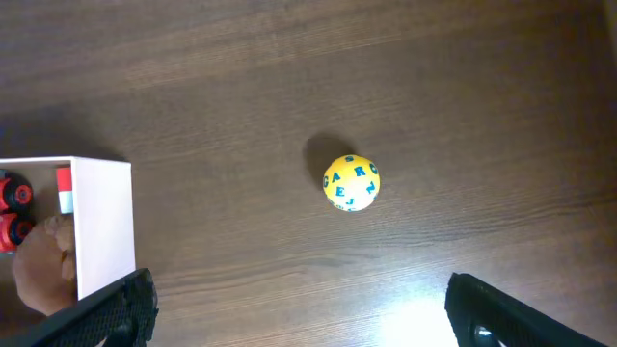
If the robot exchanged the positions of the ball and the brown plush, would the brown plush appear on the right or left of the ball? Right
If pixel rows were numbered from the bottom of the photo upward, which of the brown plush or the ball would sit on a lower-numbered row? The brown plush
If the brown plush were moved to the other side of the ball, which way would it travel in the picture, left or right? Right
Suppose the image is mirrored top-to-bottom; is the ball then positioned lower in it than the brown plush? Yes
